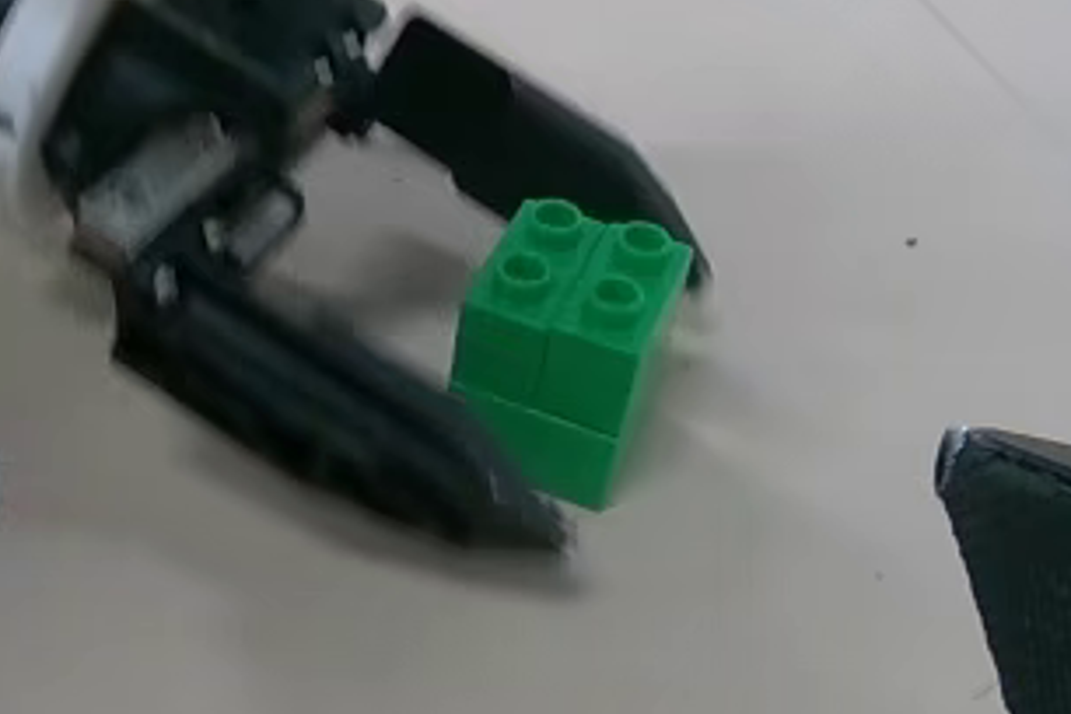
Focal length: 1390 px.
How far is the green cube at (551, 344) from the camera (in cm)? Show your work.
Physical size ≈ 3.2 cm
Edge pixels: (458, 315), (652, 376)
Apparent size = √((652 - 458)² + (376 - 315)²) = 203 px
Distance from the camera = focal length × physical size / apparent size = 1390 × 3.2 / 203 = 21.9 cm
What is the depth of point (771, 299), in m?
0.272
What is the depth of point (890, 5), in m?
0.362
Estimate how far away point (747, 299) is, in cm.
27.1
